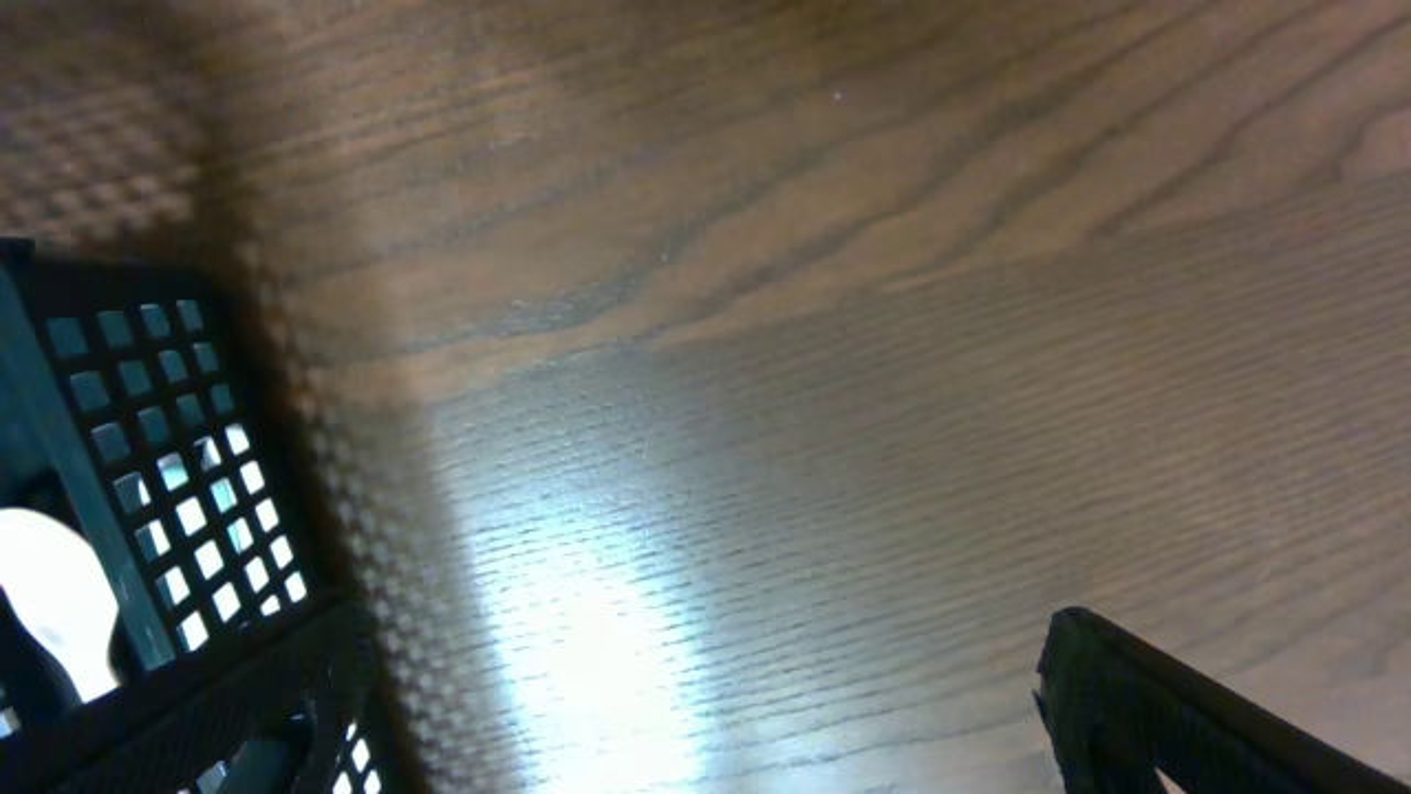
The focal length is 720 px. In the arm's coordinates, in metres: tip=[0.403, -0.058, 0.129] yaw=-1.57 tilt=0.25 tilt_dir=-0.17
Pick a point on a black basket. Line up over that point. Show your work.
Black basket: at (144, 453)
Going straight down, the gripper lands at: (682, 422)
Error right in the picture ≈ -0.128 m
Error up in the picture ≈ 0.007 m, ignoring height (the point only appears below the landing spot because of the viewpoint)
Picture right, in the arm's axes = (cos(yaw), sin(yaw)) = (cos(-1.57), sin(-1.57)) = (0.001, -1.000)
Picture up, in the arm's axes = (-sin(yaw), cos(yaw)) = (1.000, 0.001)
Move = error right × picture right + error up × picture up = -0.128 × (0.001, -1.000) + 0.007 × (1.000, 0.001) = (0.007, 0.128) m
Target = tip + move = (0.403, -0.058) + (0.007, 0.128) = (0.410, 0.070) m
Distance to move = √(0.007² + 0.128²) = 0.128 m
Already lined up (within 0.02 m)? 0.128 ≥ 0.02, so no
